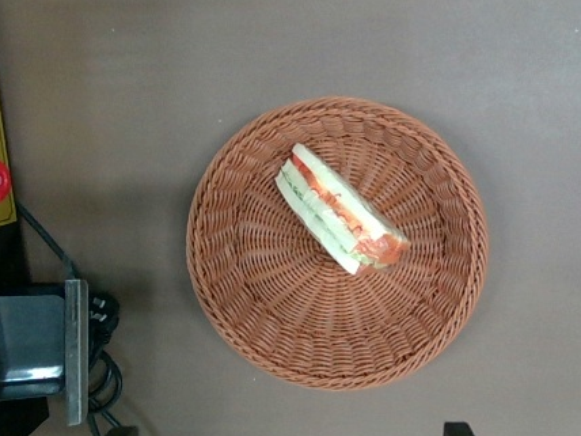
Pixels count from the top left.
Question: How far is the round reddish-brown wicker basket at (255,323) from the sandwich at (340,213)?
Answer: 18.0cm

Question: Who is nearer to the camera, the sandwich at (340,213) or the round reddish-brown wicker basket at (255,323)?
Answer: the sandwich

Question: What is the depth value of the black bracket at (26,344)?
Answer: 52.2cm

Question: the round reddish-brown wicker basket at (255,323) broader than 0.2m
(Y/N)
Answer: Y

